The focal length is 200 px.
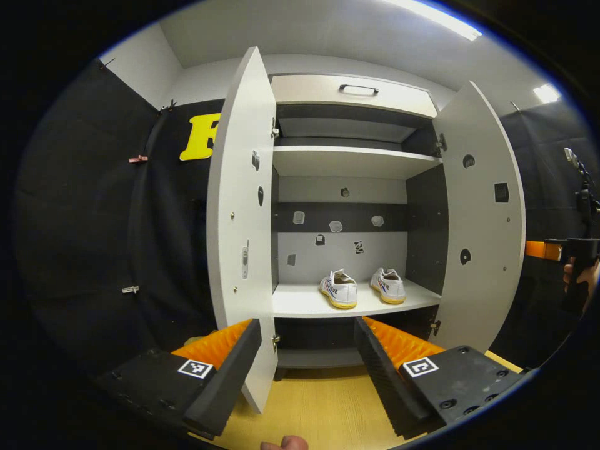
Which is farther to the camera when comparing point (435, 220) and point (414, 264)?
point (414, 264)

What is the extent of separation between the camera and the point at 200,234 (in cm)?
86.0

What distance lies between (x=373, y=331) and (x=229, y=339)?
0.10 metres

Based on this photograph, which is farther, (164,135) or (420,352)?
(164,135)

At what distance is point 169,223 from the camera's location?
82.5 cm

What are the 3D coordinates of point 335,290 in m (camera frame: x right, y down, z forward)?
(0.091, 0.192, 0.487)

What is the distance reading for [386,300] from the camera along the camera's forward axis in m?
0.46

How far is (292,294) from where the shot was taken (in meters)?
0.57

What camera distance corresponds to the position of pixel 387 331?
0.11 metres

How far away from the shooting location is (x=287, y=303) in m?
0.50

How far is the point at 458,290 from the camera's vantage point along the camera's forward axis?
1.158 ft

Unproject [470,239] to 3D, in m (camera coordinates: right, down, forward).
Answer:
(0.394, 0.038, 0.336)

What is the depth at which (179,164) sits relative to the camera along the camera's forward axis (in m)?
0.84

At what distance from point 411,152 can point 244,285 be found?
737 millimetres

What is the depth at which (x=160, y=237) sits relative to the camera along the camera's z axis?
812 mm

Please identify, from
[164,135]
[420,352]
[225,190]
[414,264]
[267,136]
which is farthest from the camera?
[164,135]

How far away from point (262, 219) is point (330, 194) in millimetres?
401

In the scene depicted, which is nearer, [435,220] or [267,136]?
[267,136]

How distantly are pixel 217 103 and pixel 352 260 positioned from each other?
116.3 cm

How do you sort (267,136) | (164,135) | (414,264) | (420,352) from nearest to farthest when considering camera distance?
(420,352) < (267,136) < (414,264) < (164,135)

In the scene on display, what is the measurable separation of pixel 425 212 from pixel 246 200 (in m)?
0.57

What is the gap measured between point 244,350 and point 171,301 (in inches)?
39.24

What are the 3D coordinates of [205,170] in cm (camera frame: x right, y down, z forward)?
(-46.5, -30.0, 87.0)
